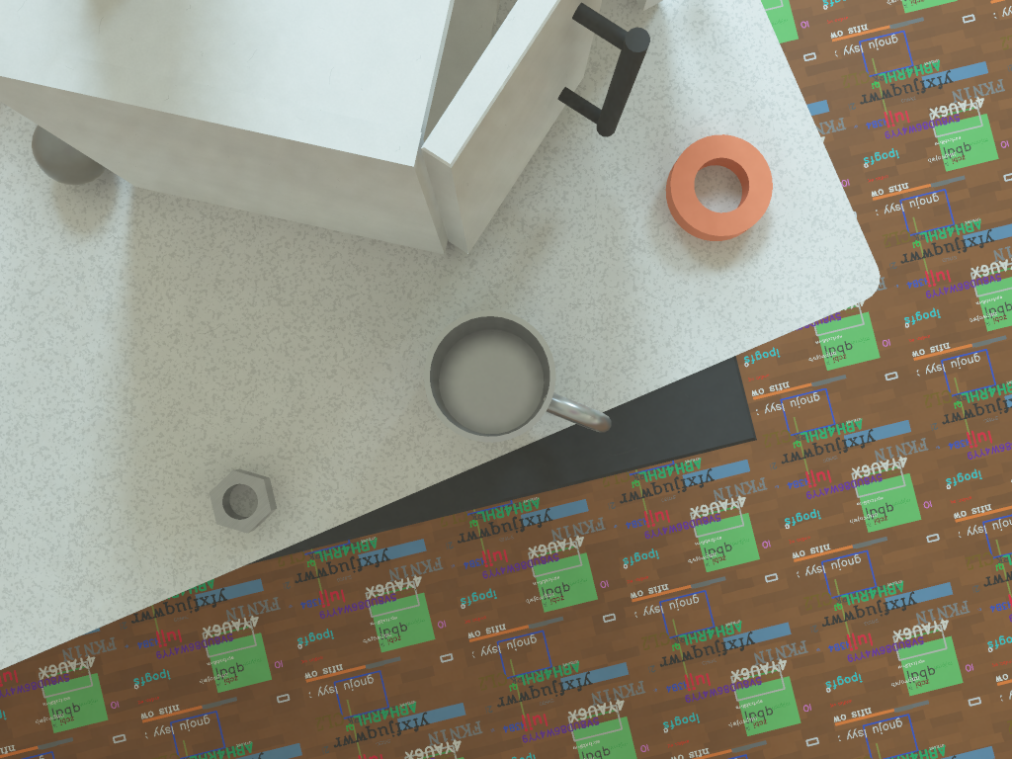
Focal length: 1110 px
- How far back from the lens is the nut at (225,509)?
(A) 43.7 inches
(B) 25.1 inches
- (B)
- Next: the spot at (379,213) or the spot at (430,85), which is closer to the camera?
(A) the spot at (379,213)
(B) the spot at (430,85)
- (B)
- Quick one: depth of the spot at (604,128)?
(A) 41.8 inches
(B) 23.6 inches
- (B)
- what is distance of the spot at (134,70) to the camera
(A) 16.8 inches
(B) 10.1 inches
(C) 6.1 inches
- (A)
